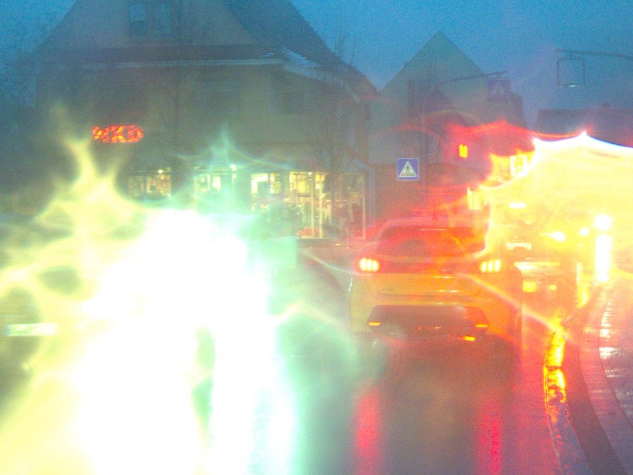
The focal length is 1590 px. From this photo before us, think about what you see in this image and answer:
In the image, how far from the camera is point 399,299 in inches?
621

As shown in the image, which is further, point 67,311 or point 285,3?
point 285,3

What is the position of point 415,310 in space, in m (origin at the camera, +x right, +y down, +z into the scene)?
(0.98, 0.71, 15.73)

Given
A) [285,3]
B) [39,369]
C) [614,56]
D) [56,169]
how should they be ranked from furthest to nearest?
[285,3] > [614,56] > [56,169] > [39,369]

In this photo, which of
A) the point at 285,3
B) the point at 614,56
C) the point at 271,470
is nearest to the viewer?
the point at 271,470

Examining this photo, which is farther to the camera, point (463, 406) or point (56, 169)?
point (56, 169)

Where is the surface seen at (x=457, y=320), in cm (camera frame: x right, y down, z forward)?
(139, 81, 1569)

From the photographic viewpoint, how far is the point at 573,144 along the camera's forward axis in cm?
4588

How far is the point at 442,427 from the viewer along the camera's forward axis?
1574 cm

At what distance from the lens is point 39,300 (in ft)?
49.6

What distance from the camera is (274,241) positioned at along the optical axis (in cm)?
3354

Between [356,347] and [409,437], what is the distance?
104cm

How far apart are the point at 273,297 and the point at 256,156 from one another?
89.6 feet

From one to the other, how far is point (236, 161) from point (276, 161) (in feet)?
5.01

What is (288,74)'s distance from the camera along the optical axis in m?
60.2

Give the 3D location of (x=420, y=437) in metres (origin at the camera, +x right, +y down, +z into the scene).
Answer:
(1.03, 1.96, 15.69)

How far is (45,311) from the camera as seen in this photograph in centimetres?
1511

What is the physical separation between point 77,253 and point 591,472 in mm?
9331

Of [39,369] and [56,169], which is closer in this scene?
[39,369]

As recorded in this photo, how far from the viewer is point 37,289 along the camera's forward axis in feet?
49.6

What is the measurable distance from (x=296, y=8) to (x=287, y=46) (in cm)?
1209

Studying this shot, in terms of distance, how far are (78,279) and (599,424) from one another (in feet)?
19.1

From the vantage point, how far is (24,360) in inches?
595
